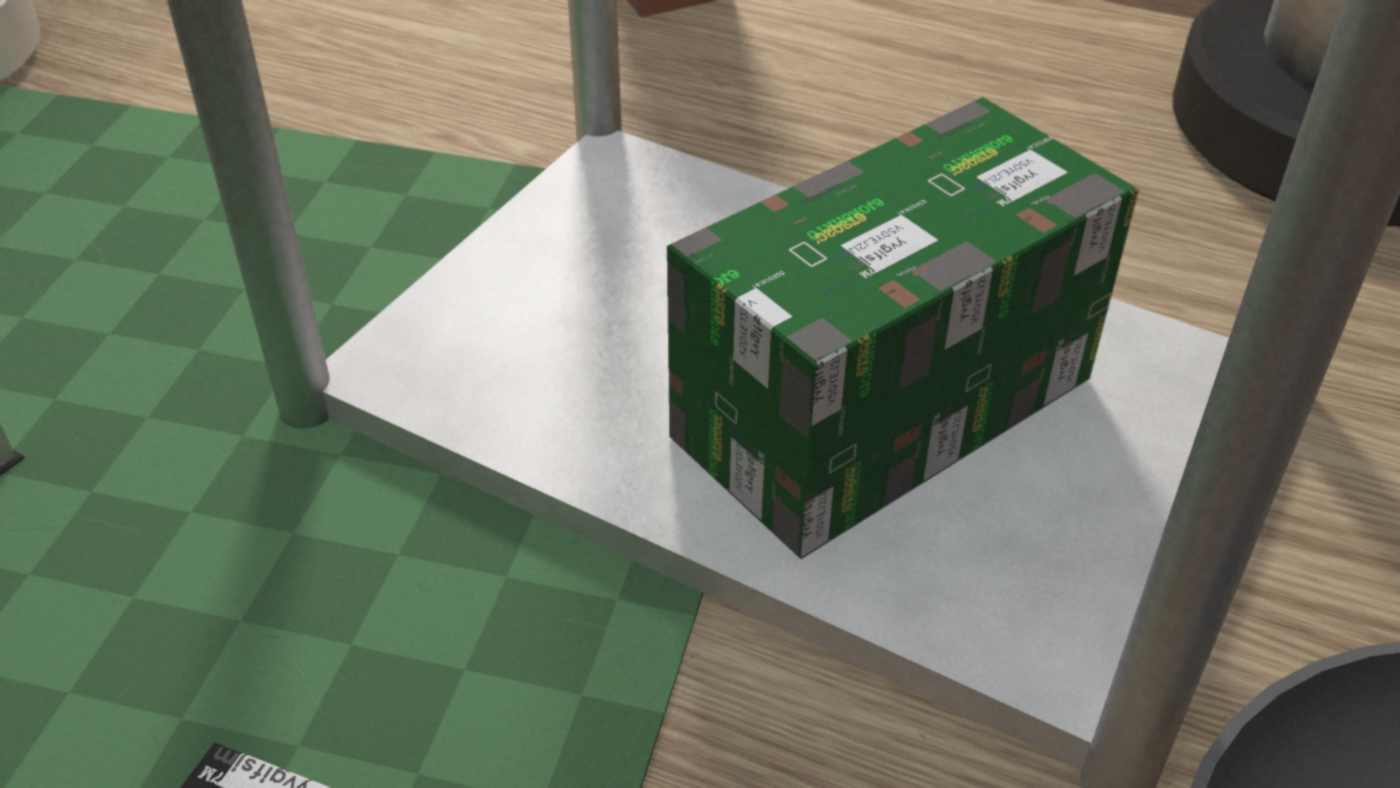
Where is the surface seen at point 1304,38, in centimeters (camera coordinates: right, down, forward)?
(22.6, -13.3, 54.4)

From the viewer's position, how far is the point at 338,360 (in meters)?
0.467

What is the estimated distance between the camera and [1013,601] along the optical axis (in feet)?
1.305

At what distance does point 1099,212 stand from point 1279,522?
0.377 ft

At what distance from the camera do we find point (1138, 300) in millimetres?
514

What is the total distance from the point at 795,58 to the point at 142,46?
0.286m

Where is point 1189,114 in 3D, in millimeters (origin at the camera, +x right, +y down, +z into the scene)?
(194, -111, 577)

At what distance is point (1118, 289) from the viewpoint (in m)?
0.518

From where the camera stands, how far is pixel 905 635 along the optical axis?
38.9 cm

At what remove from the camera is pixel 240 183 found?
15.62 inches

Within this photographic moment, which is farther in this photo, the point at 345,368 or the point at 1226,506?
the point at 345,368

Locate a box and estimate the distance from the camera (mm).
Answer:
(889,317), 369 mm

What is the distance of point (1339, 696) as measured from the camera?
0.351 meters

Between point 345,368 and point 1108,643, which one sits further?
point 345,368

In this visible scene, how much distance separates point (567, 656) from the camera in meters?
0.398

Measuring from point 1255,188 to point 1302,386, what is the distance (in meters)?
0.320

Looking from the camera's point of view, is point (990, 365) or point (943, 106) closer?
point (990, 365)

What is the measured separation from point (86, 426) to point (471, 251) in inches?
5.43
